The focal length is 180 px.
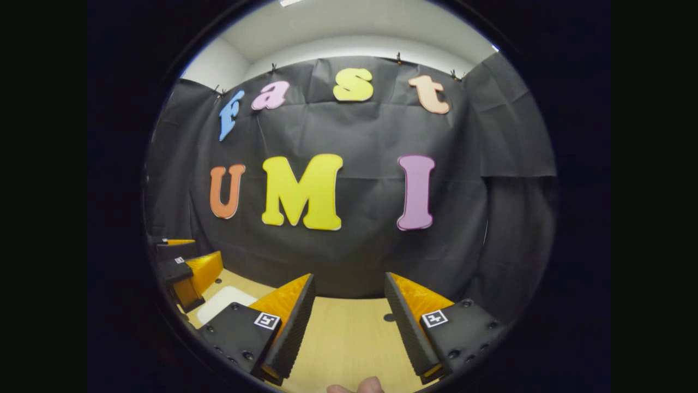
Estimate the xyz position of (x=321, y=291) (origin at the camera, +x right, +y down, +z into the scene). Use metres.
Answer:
(-0.120, 0.435, 0.802)

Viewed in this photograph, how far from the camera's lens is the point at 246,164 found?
0.789 metres

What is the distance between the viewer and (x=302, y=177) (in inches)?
28.58

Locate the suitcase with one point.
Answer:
(223, 303)

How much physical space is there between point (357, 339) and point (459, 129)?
3.711 feet

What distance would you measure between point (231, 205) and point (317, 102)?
73.9 cm

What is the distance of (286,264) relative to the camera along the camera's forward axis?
0.795 metres

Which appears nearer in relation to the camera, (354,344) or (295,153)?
(354,344)

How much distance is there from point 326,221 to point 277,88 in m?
0.863

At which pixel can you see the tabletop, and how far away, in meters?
(388, 317), 0.620 meters

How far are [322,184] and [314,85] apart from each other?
59.3cm

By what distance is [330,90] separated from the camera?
670mm

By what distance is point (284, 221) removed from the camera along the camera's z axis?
0.766 meters

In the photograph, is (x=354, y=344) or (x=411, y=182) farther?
(x=411, y=182)

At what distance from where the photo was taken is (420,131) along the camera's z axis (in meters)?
0.667

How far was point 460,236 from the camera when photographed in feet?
2.352

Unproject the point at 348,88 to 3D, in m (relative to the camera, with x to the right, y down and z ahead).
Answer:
(0.011, -0.679, 0.667)

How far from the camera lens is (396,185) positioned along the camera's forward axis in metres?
0.685
